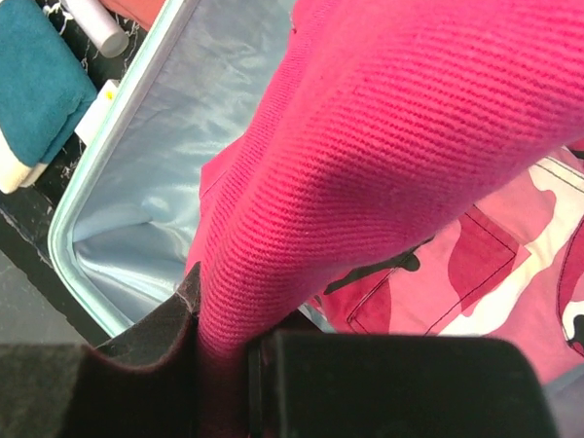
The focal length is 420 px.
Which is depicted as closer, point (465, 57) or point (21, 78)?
point (465, 57)

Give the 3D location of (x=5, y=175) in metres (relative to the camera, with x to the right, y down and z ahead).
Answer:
(-0.328, -0.050, 0.454)

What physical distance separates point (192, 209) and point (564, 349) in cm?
33.2

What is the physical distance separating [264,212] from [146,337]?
1.34 inches

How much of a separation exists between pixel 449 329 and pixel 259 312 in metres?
0.277

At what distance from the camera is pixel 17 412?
0.028 metres

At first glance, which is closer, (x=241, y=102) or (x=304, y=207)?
(x=304, y=207)

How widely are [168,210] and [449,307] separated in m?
0.275

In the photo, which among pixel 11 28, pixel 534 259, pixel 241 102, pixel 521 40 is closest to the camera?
pixel 521 40

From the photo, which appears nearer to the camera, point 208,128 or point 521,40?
point 521,40

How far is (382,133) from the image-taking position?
6.3cm

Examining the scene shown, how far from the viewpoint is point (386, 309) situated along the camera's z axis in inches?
12.94

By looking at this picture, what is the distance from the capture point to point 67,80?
408mm

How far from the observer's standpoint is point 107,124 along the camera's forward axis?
30.5 centimetres

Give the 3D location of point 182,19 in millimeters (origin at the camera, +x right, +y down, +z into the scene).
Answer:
(-74, -134, 278)

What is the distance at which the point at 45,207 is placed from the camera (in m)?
0.509

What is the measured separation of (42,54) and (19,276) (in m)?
0.313

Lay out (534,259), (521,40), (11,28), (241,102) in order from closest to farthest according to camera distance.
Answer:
(521,40), (534,259), (241,102), (11,28)

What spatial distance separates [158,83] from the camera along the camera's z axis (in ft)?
1.014

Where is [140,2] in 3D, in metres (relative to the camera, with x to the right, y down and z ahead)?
(-0.142, -0.203, 0.382)

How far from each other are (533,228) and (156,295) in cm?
31.1

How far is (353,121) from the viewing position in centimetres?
6.3

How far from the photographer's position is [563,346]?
325mm
